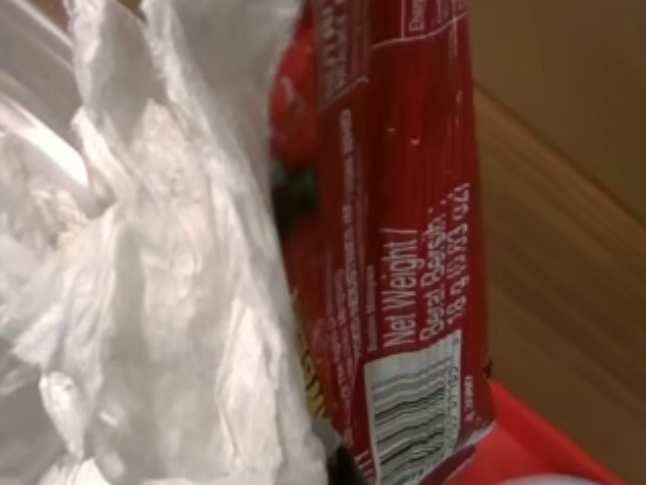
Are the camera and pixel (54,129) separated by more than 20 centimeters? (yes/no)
yes
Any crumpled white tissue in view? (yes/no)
yes
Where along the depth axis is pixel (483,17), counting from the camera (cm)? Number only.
37.1
